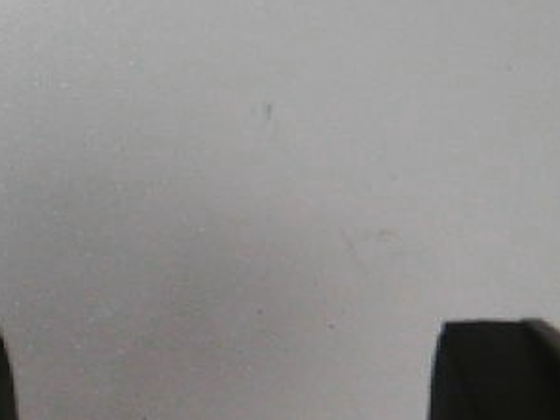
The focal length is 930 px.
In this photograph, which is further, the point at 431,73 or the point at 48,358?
the point at 431,73

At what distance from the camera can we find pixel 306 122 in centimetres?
35.1

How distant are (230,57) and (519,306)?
0.138 m

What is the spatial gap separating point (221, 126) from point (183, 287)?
6.2cm

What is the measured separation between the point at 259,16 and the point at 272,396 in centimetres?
14.3

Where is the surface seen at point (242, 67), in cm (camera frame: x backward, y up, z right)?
(-35.6, 5.5, -1.4)

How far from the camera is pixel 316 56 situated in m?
0.358

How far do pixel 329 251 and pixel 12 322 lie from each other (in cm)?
11.5

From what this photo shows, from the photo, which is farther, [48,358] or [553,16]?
[553,16]

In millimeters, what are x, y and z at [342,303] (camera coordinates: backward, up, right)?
(-335, -32, 22)

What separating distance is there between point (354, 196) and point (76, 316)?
0.356ft

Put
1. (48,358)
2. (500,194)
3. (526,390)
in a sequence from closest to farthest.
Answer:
(526,390) < (48,358) < (500,194)

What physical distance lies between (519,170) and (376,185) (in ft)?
0.170

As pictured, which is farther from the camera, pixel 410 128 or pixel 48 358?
pixel 410 128

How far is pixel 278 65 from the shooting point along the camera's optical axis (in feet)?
1.170

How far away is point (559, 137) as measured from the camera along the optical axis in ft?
1.160

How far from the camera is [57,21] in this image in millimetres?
358

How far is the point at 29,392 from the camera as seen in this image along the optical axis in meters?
0.322

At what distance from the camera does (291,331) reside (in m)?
0.331

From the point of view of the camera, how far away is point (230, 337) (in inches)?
12.99

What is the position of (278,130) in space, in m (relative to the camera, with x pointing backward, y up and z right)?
(-0.350, 0.030, -0.001)

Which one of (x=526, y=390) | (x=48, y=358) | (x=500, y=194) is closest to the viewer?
(x=526, y=390)

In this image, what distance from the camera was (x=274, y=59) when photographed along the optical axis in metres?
0.357
